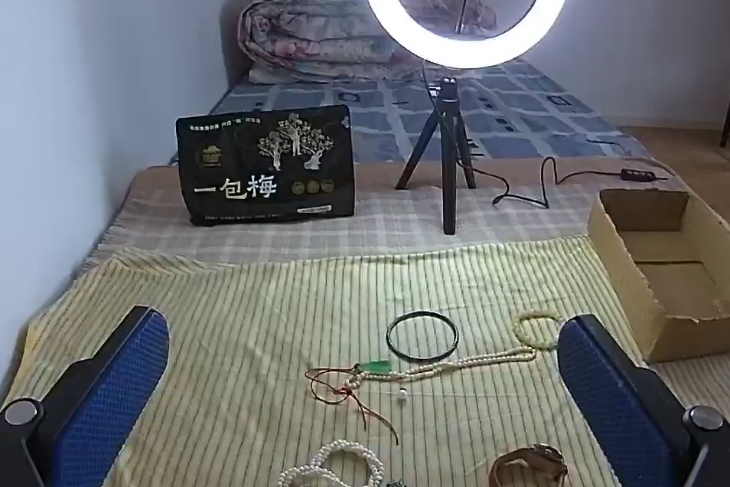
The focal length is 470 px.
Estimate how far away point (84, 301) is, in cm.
45.8
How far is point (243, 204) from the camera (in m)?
0.623
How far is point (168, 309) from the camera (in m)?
0.462
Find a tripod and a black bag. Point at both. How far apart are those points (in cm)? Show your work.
Tripod: pixel (456, 151), depth ≈ 62.9 cm
Black bag: pixel (243, 165), depth ≈ 61.5 cm
Gap across the image ≈ 28.6 cm
Depth gap = 62.9 − 61.5 = 1.4 cm
Distance = √(gap across the image² + depth gap²) = √(28.6² + 1.4²) = 28.6 cm
